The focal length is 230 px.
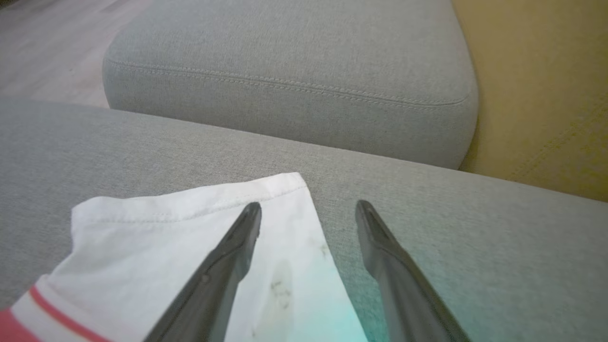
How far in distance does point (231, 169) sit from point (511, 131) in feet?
1.058

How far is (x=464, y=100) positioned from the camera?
28.4cm

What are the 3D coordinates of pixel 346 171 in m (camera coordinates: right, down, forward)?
(0.032, -0.014, 0.177)

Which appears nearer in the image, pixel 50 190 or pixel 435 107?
pixel 50 190

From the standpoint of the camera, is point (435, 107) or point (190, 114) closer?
point (435, 107)

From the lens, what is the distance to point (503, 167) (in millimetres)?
285

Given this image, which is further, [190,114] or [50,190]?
[190,114]

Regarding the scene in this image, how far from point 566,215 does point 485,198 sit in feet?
0.194

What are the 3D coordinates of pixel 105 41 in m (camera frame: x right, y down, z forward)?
(-0.909, -0.679, 1.022)

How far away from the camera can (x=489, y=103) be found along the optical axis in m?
0.307

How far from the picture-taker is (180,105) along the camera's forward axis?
0.318 meters

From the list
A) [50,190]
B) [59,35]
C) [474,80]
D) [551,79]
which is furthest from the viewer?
[59,35]

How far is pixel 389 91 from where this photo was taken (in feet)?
0.896

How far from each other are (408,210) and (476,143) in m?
0.251

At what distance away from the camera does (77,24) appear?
3.716 ft

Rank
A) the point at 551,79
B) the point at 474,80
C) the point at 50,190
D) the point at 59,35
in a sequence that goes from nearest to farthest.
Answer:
the point at 50,190 → the point at 551,79 → the point at 474,80 → the point at 59,35

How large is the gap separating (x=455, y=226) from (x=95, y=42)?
60.01 inches

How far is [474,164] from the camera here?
32.7 centimetres

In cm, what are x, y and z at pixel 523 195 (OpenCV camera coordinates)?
(16.5, 0.4, 17.0)

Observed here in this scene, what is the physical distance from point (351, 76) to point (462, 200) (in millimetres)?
189

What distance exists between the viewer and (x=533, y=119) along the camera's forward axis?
9.67 inches

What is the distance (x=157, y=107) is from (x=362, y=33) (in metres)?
0.296

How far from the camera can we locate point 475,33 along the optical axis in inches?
14.47
